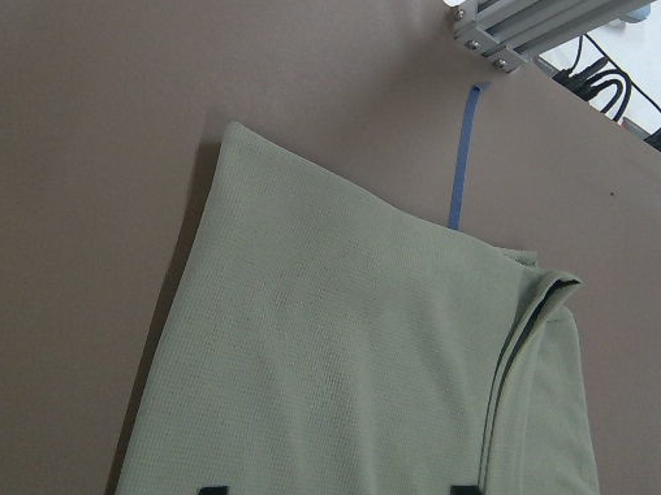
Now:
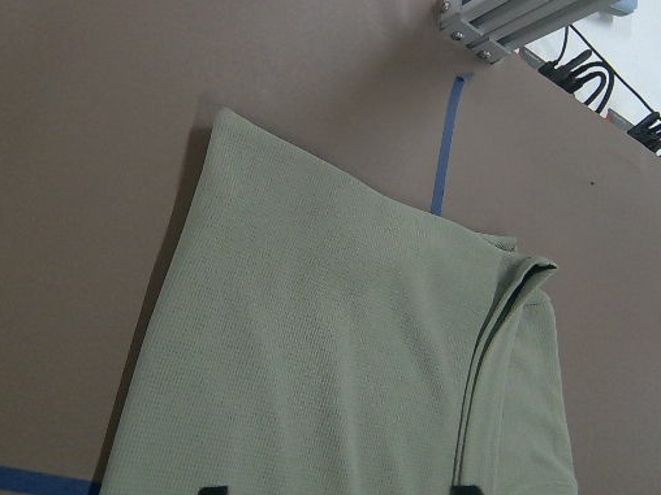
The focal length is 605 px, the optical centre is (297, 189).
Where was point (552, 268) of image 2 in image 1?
[575, 283]
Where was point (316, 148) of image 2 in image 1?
[329, 162]
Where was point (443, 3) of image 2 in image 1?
[457, 11]
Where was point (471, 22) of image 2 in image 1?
[487, 30]
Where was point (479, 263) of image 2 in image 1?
[499, 278]
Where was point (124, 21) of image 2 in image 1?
[129, 33]
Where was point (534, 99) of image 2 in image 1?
[551, 108]
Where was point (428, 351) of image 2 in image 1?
[448, 372]
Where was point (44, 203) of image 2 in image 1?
[47, 222]
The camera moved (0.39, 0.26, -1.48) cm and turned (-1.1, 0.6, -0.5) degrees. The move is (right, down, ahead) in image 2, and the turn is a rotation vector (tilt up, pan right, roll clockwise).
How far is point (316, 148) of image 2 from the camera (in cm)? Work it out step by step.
In image 1: (329, 162)
Lens distortion: small
With the camera's turn undone = (329, 162) rotated by (1.1, -0.6, 0.5) degrees = (323, 151)
Parallax in x = 323 - 316 = 7 px, too small to triangulate
Estimated depth ≈ 41.2 cm
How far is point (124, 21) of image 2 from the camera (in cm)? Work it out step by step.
In image 1: (129, 33)
Lens distortion: small
With the camera's turn undone = (129, 33) rotated by (1.1, -0.6, 0.5) degrees = (123, 19)
Parallax in y = 19 - 21 = -2 px, too small to triangulate
Estimated depth ≈ 35.6 cm
